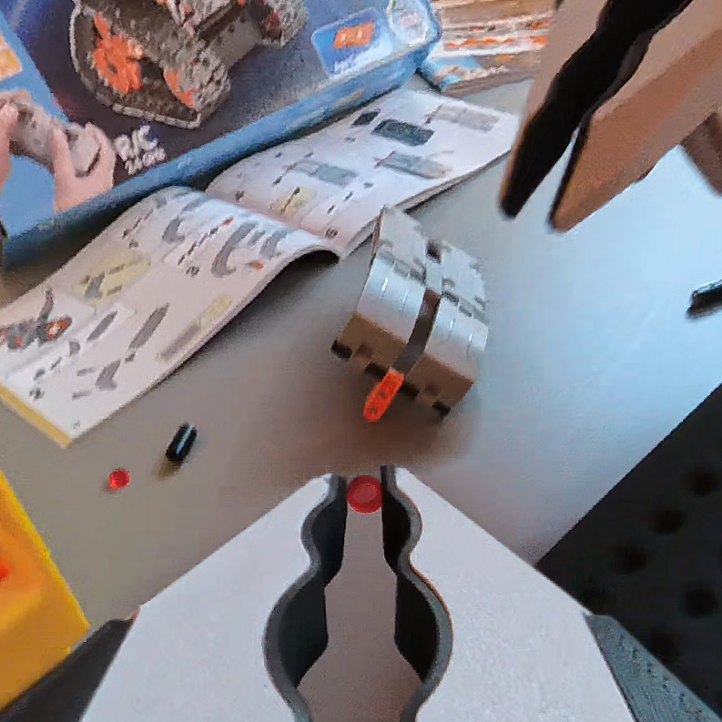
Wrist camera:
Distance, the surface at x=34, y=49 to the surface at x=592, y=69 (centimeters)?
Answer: 31.3
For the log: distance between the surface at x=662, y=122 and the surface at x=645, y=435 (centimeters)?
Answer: 12.8
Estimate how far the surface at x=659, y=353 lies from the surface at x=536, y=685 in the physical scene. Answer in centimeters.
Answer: 27.9
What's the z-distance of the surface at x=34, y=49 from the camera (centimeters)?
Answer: 43.3
